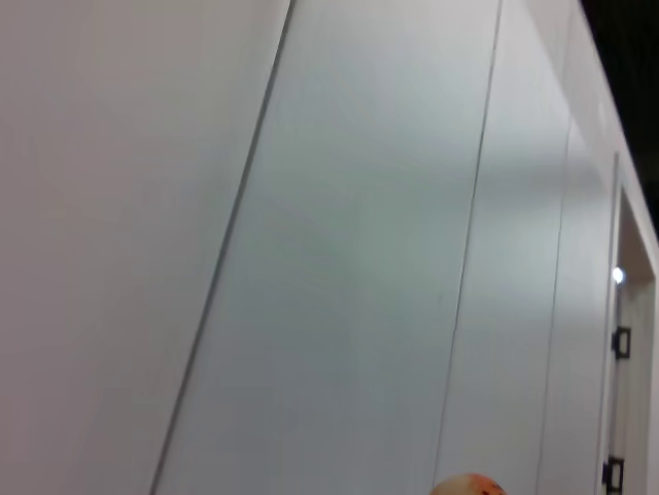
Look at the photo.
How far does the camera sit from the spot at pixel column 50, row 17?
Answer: 21.2cm
